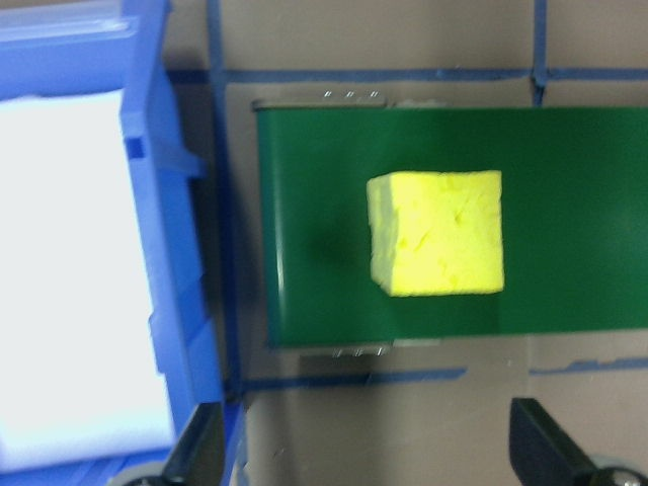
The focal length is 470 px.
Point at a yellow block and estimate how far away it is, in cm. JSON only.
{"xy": [436, 233], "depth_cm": 25.4}
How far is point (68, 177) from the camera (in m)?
0.31
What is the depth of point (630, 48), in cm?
35.8
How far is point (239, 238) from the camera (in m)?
0.36
